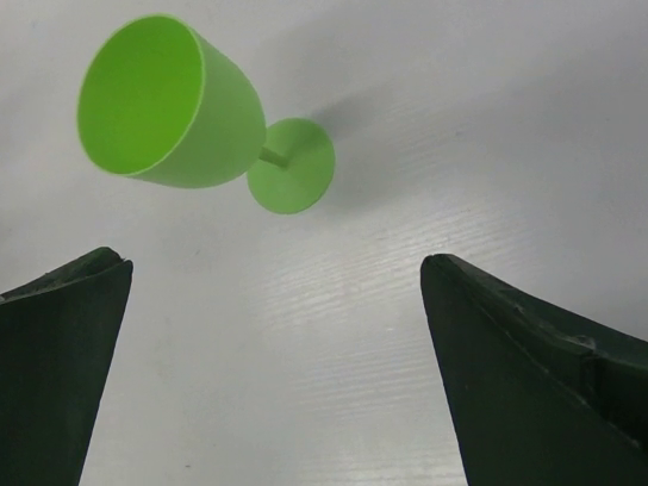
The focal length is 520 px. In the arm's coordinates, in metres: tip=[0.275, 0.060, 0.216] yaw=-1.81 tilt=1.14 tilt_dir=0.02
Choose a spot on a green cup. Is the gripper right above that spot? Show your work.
Green cup: pixel (172, 117)
Going straight down, the gripper lands at: (436, 283)
Offset right in the image: about -0.124 m
Offset up in the image: about 0.096 m
Image right, in the arm's axes = (cos(yaw), sin(yaw)) = (cos(-1.81), sin(-1.81)) = (-0.237, -0.972)
Image up, in the arm's axes = (-sin(yaw), cos(yaw)) = (0.972, -0.237)
Move = offset right * image right + offset up * image up = -0.124 * (-0.237, -0.972) + 0.096 * (0.972, -0.237) = (0.123, 0.098) m
New position = tip + move = (0.275, 0.060) + (0.123, 0.098) = (0.398, 0.158) m
Length of the move = sqrt(0.123^2 + 0.098^2) = 0.157 m
Lined up (within 0.02 m)? 0.157 >= 0.02, so no
